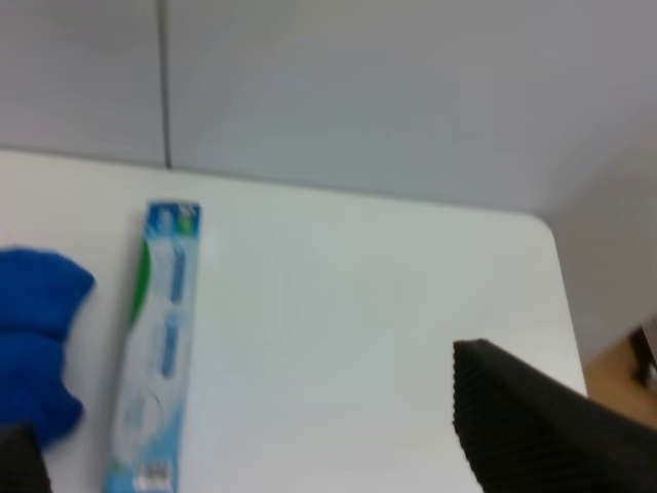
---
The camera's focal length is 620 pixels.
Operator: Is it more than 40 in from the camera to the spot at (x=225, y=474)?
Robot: no
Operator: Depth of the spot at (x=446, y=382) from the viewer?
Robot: around 17.8 in
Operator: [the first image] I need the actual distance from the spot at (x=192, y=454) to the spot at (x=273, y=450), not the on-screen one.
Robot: around 2.1 in
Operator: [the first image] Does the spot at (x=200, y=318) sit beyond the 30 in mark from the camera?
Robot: no
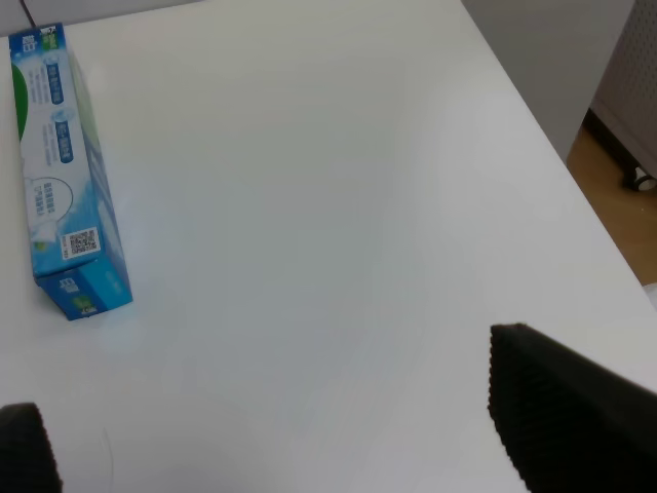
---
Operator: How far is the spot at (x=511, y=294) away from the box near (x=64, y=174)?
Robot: around 10.7 in
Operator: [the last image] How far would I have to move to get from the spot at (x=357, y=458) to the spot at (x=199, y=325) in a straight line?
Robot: around 4.7 in
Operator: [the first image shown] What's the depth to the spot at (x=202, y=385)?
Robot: around 16.9 in
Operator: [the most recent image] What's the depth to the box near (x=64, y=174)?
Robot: around 14.6 in
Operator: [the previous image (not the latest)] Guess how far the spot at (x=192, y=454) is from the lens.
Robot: around 15.8 in
